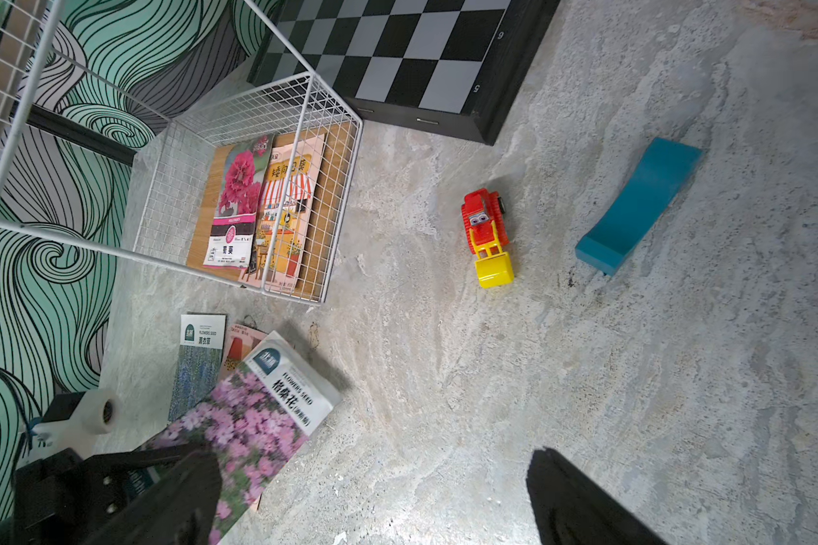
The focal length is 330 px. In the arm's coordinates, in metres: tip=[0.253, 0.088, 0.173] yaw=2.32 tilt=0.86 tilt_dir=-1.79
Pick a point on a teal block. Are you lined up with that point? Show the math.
Teal block: pixel (639, 206)
Going straight down, the gripper lands at: (497, 403)
Offset right in the picture ~ 0.095 m
Offset up in the picture ~ 0.119 m
Picture right, in the arm's axes = (cos(yaw), sin(yaw)) = (cos(2.32), sin(2.32)) = (-0.681, 0.732)
Picture up, in the arm's axes = (-sin(yaw), cos(yaw)) = (-0.732, -0.681)
Move = offset right * picture right + offset up * picture up = 0.095 * (-0.681, 0.732) + 0.119 * (-0.732, -0.681) = (-0.152, -0.011) m
New position = tip + move = (0.253, 0.088) + (-0.152, -0.011) = (0.101, 0.077) m
Length of the move = sqrt((-0.152)**2 + (-0.011)**2) = 0.152 m
Lined up (within 0.02 m)? 0.152 >= 0.02, so no
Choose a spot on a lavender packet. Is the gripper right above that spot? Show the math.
Lavender packet: pixel (195, 362)
Going straight down, the gripper lands at: (497, 403)
Offset right in the picture ~ -0.406 m
Offset up in the picture ~ 0.020 m
Picture right, in the arm's axes = (cos(yaw), sin(yaw)) = (cos(2.32), sin(2.32)) = (-0.681, 0.732)
Picture up, in the arm's axes = (-sin(yaw), cos(yaw)) = (-0.732, -0.681)
Move = offset right * picture right + offset up * picture up = -0.406 * (-0.681, 0.732) + 0.020 * (-0.732, -0.681) = (0.262, -0.311) m
New position = tip + move = (0.253, 0.088) + (0.262, -0.311) = (0.515, -0.223) m
Length of the move = sqrt(0.262**2 + (-0.311)**2) = 0.407 m
Lined up (within 0.02 m)? 0.407 >= 0.02, so no
